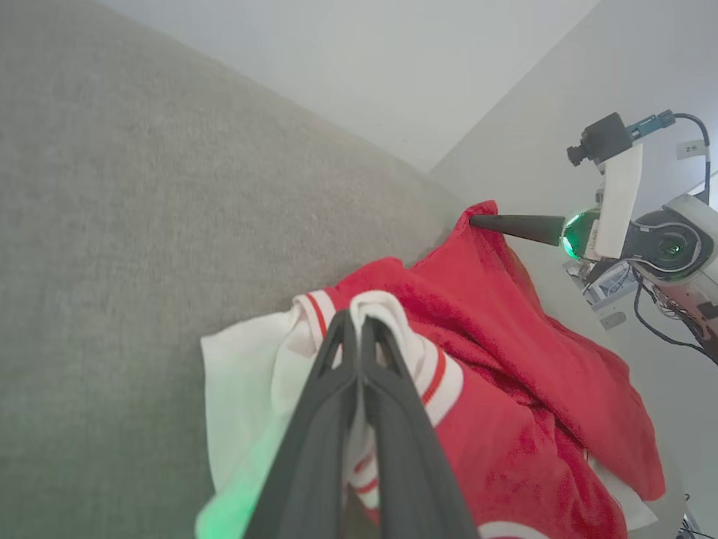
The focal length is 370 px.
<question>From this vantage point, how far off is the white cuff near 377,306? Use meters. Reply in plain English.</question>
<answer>0.096 m or so.</answer>
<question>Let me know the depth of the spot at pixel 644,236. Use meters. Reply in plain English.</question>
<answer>About 0.301 m.</answer>
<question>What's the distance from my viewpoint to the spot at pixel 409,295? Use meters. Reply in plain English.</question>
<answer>It's roughly 0.214 m from the lens.</answer>
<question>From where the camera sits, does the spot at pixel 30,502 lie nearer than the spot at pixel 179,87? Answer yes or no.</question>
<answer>Yes.</answer>
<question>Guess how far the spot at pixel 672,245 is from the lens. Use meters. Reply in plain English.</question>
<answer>Looks like 0.292 m.</answer>
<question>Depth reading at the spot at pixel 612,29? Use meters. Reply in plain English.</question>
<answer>Its depth is about 0.596 m.</answer>
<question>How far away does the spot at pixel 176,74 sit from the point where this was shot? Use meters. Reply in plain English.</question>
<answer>Estimated at 0.238 m.</answer>
